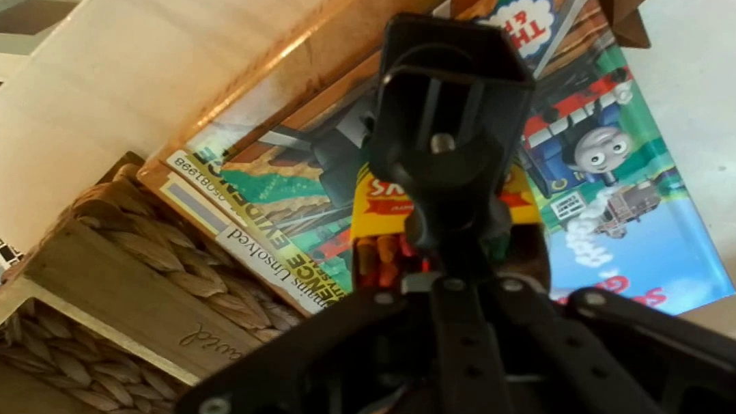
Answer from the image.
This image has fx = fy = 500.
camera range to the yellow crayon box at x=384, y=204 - 8 inches.
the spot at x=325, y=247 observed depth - 12 inches.
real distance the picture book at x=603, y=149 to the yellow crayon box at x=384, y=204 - 5 inches.
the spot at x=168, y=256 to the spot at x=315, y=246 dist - 4 inches.
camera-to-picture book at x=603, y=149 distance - 10 inches.
